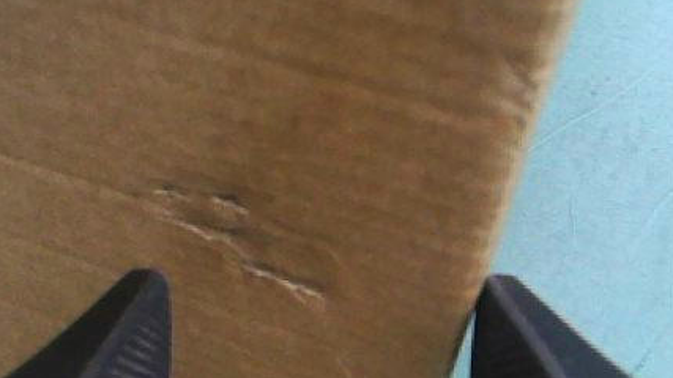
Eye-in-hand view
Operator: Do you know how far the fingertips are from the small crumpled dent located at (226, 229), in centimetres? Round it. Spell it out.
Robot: Two centimetres
